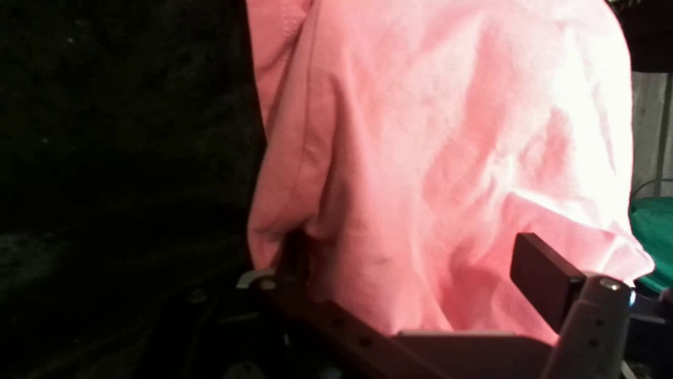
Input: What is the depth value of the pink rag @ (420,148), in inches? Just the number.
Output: 6.3
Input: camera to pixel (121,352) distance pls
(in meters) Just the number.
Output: 0.129
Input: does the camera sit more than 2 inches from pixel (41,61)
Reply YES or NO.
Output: YES
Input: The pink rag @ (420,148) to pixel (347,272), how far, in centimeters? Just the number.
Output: 6.0
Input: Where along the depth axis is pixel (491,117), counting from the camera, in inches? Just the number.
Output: 6.8
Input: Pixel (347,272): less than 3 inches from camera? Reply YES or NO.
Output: NO
